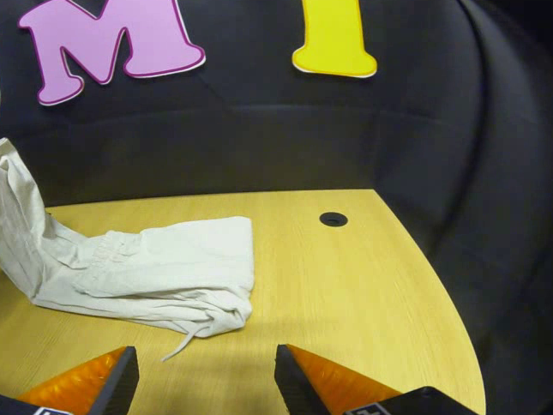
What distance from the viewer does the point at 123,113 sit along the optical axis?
479 millimetres

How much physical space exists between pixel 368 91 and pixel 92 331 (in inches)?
27.25

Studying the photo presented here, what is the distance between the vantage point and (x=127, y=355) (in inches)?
4.27

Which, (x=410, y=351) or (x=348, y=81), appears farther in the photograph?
(x=348, y=81)

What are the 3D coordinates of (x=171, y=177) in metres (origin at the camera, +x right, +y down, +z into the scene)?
(-0.248, -0.084, 0.621)

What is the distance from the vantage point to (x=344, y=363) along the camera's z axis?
10.34 inches

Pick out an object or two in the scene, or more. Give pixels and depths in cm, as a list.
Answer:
- smooth wood-grain desk [332,304]: 35.1 cm
- trousers [152,274]: 35.6 cm
- thin drawstring [184,343]: 27.8 cm

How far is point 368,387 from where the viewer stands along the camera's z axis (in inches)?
3.56

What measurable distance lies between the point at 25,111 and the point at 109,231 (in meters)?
0.401

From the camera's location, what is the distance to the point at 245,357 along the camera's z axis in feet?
0.887

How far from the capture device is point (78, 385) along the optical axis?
7.0 centimetres

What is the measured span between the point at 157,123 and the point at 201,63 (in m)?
0.172

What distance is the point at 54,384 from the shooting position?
6.4 cm

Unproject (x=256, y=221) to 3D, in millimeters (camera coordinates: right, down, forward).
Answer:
(-40, 33, 566)

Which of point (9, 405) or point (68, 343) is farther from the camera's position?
point (68, 343)

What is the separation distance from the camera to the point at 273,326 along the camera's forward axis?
0.318 m

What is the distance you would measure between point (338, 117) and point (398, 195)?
28.6cm

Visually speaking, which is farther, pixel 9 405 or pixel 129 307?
pixel 129 307
